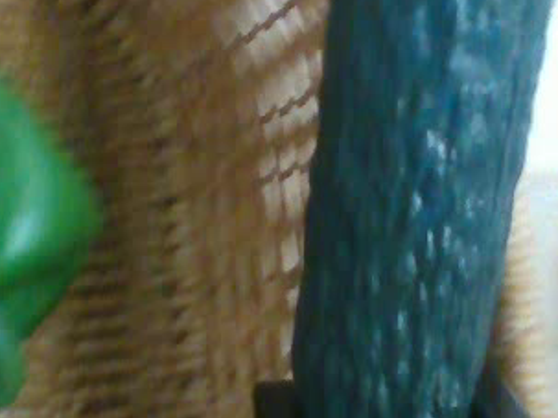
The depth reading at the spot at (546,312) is 0.296 metres.
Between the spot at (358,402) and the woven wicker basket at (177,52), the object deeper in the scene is the woven wicker basket at (177,52).
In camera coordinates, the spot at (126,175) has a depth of 0.269 metres.
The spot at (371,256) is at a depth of 0.151 metres.
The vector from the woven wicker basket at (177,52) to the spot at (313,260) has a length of 0.125 metres.
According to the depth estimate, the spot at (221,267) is 0.260 metres from the camera.
